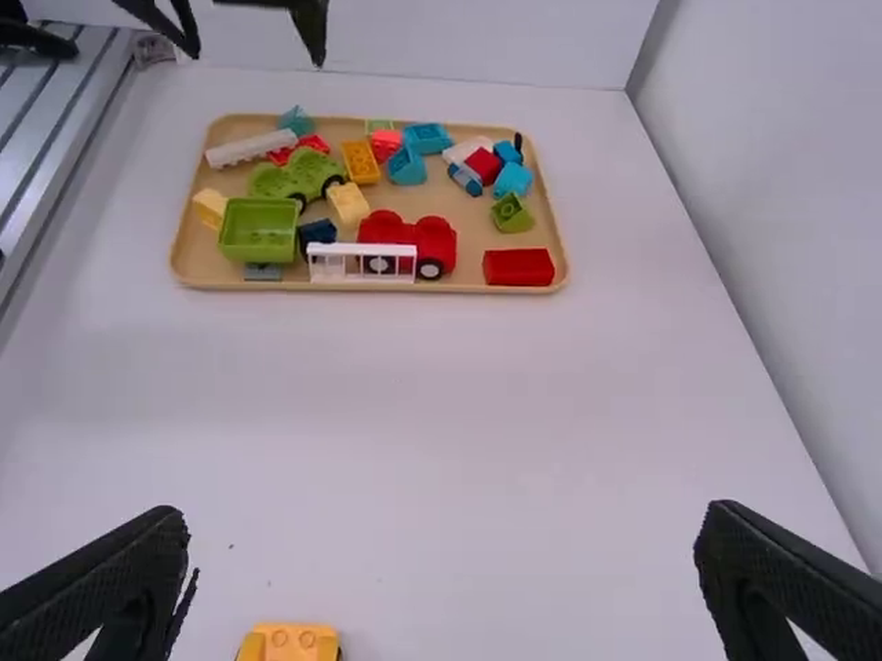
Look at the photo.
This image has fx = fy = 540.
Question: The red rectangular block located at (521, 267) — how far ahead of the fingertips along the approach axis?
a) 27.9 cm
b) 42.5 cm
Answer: b

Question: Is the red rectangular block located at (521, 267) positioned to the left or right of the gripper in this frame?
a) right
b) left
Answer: a

